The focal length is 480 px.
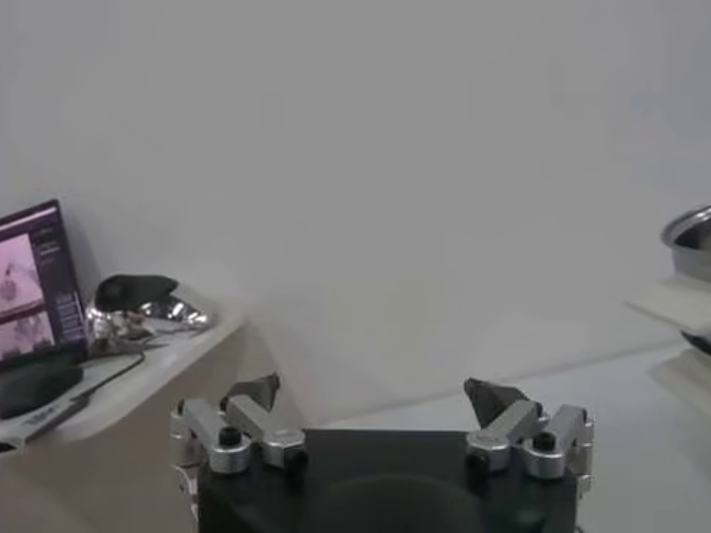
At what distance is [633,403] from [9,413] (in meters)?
0.699

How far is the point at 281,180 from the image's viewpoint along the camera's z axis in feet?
2.386

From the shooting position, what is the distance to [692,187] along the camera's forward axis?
2.069 feet

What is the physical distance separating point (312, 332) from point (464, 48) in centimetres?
46.6

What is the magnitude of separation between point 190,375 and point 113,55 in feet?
1.730

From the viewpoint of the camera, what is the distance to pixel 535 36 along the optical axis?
0.643 metres

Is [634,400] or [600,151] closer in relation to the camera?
[634,400]

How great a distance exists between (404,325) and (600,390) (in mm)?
275

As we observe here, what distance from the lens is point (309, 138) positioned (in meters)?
0.712

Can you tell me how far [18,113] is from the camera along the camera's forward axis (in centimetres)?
79.8

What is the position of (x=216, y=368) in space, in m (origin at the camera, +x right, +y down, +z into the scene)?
(-0.230, 0.169, 0.785)

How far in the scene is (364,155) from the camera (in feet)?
2.299

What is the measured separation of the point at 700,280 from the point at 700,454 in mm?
232

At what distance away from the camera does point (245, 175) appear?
736 millimetres

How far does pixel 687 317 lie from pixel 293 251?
0.550 m

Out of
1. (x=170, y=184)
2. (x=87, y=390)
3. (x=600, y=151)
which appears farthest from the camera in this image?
(x=170, y=184)

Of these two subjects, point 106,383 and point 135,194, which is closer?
point 106,383

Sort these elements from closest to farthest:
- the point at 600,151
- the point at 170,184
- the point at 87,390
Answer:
the point at 87,390
the point at 600,151
the point at 170,184

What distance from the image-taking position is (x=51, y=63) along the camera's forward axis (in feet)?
2.542

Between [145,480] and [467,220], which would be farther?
[145,480]

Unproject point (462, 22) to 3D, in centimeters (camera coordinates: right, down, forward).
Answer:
(14.6, -33.3, 65.6)

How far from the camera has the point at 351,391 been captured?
75.1 cm

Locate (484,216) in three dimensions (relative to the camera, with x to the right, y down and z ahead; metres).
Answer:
(0.183, -0.071, 0.683)
